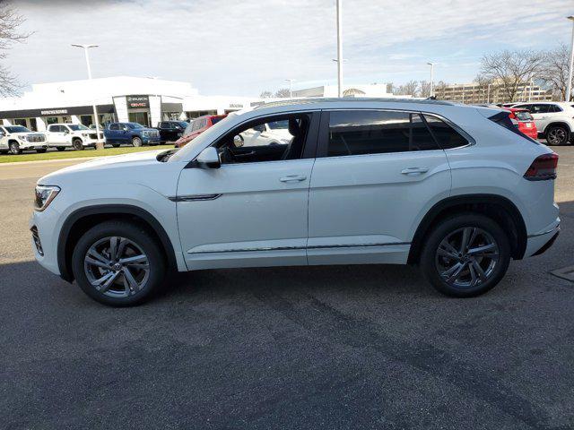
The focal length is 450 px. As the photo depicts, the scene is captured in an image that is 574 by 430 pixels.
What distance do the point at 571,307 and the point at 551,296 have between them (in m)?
0.24

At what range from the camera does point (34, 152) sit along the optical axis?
30.1 m

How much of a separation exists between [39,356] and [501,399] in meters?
3.13

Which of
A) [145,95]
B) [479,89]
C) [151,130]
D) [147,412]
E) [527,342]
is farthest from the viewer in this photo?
[479,89]

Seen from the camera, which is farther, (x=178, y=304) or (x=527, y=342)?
(x=178, y=304)

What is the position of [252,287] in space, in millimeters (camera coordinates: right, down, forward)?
(-346, 723, 4473)

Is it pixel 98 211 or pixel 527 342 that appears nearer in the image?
pixel 527 342

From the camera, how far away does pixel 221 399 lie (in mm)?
2707

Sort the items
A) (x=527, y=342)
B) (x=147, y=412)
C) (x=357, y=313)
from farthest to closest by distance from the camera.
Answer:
(x=357, y=313) > (x=527, y=342) > (x=147, y=412)

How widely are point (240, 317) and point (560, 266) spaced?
3.43 m

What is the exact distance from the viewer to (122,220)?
156 inches

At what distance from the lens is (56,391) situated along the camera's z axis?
2846 millimetres

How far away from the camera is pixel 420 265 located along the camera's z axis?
400cm

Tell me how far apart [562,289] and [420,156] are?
1884mm

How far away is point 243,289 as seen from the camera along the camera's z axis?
4.41 meters

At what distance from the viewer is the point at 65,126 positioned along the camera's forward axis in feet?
94.2

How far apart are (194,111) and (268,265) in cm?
5441

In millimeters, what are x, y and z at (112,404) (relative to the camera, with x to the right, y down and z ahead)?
(-1051, 1143, 2693)

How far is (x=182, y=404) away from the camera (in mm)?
2670

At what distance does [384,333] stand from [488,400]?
95 cm

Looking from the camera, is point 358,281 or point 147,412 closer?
point 147,412

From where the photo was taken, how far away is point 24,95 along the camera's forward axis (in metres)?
59.5

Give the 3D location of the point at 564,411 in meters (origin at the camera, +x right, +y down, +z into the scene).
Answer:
(1.54, 1.10, 2.49)
